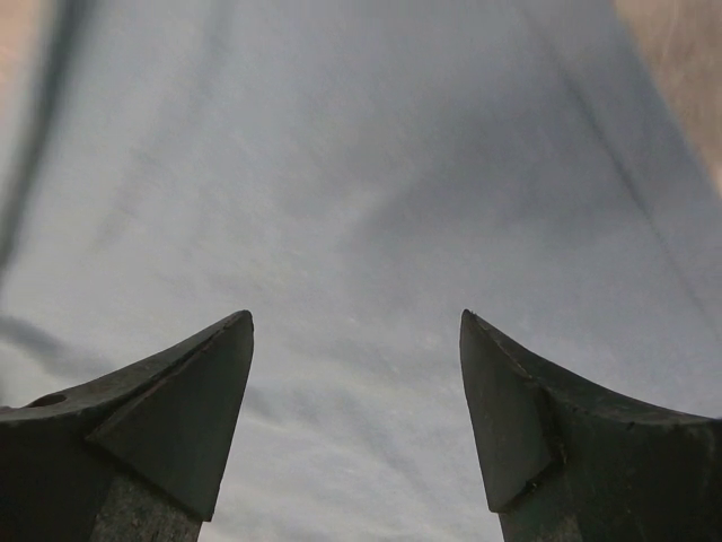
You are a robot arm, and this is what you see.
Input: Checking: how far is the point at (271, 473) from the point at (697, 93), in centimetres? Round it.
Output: Roughly 27 centimetres.
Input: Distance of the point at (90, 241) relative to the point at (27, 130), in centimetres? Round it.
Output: 6 centimetres or so.
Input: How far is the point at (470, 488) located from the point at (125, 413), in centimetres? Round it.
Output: ~21 centimetres
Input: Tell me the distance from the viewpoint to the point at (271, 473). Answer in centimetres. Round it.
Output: I'd say 26 centimetres.
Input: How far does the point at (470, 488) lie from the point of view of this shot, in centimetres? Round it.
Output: 23 centimetres or so.
